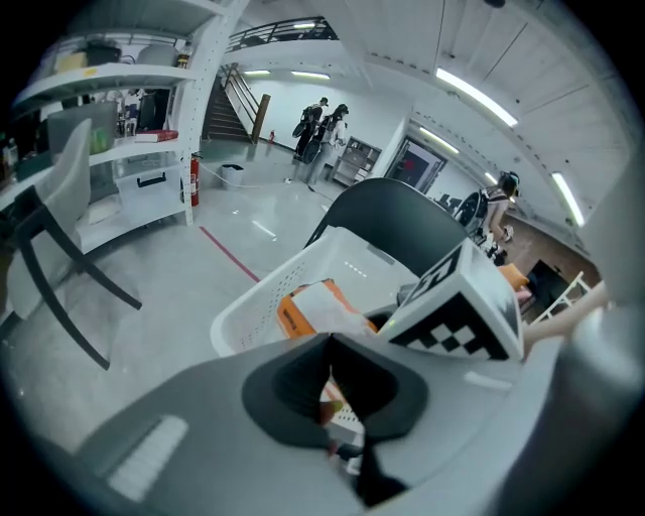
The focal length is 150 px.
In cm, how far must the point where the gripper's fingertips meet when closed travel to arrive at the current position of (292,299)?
6.4

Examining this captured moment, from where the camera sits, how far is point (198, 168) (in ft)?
3.000

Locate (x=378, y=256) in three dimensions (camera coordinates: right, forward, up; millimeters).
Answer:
(128, 368, 4)

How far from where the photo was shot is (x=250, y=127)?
276.4cm

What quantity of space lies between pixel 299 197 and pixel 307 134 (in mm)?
2242

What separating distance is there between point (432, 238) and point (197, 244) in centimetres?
124.6

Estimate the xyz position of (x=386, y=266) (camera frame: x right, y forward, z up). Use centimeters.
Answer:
(14.9, 36.7, -2.1)

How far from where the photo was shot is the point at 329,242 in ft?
1.171

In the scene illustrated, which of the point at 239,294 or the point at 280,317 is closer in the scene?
the point at 280,317

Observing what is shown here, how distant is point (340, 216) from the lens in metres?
0.372

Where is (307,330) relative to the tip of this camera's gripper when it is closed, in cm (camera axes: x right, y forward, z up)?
(-2.8, 4.3, -2.3)

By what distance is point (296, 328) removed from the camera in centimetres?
16.6

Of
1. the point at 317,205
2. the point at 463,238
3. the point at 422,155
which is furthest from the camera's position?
the point at 422,155

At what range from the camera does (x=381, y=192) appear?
35.0 centimetres

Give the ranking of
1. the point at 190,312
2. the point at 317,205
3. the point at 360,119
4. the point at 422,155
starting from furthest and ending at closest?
the point at 422,155 > the point at 360,119 > the point at 317,205 > the point at 190,312

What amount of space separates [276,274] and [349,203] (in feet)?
0.871

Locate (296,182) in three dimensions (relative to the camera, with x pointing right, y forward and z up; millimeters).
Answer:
(-550, 2573, 1372)

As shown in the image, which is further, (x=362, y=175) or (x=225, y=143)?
(x=362, y=175)

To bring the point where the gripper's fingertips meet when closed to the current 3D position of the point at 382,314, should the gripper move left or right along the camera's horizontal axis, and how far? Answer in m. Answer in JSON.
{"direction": "right", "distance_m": 0.063}

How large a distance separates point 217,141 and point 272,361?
3887 mm

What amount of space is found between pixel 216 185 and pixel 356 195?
184.7 cm

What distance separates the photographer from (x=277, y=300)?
0.248m

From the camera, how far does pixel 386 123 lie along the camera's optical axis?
8.988ft

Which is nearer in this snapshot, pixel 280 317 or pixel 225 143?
pixel 280 317

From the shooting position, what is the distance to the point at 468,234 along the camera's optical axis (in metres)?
0.312

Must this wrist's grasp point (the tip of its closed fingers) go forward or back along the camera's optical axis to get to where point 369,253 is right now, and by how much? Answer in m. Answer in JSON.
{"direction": "forward", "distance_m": 0.263}

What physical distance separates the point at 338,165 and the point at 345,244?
387.0 cm
